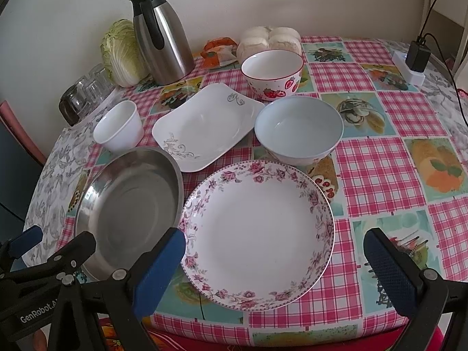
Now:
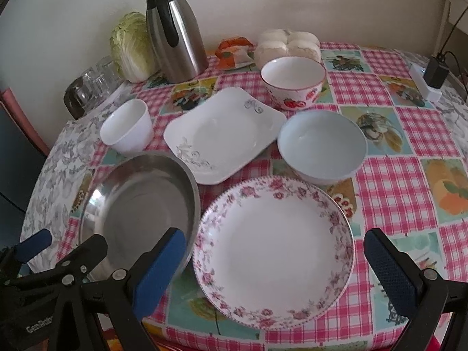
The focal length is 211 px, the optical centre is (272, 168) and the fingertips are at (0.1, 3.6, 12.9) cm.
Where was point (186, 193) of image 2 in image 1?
[173, 183]
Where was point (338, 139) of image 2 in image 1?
[315, 122]
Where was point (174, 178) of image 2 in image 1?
[161, 170]
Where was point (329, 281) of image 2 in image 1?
[311, 261]
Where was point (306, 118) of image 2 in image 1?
[283, 104]
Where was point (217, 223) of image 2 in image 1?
[201, 208]
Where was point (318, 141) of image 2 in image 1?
[296, 125]
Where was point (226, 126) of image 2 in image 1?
[210, 119]
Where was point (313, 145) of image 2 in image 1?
[290, 129]
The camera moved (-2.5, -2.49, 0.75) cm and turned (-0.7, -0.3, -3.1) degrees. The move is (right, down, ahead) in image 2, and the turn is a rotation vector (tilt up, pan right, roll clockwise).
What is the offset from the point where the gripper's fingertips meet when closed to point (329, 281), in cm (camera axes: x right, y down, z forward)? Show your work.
Same point in image 1: (311, 261)
Lens distortion: too large to triangulate
Estimated depth ≈ 20.3 cm
Right of the camera ≈ 6.2 cm
Down from the camera ≈ 12.4 cm
Offset = (right, down, depth) − fingertips = (6.2, 12.4, 20.3) − (0.1, 3.6, 12.9) = (6.1, 8.8, 7.4) cm
Between the fingers? no
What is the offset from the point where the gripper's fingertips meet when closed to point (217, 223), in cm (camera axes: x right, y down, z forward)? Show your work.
Same point in image 1: (201, 208)
Lens distortion: small
Without the rotation = (201, 208) rotated by (0.7, 0.3, 3.1) degrees = (200, 201)
Parallax in y = 201 − 223 = -22 px
Pixels from centre = 201 − 168 = 33 px
Depth = (focal length × move down − pixels from centre × move ahead) / parallax = (211 × (-2.49) − 33 × 0.75) / (-22) = (-525.39 − 24.75) / (-22) = -550.14 / (-22) = 25.0 cm
Right of the camera ≈ -6.8 cm
Down from the camera ≈ 6.8 cm
Offset = (right, down, depth) − fingertips = (-6.8, 6.8, 25.0) − (0.1, 3.6, 12.9) = (-6.9, 3.2, 12.1) cm
Between the fingers? no
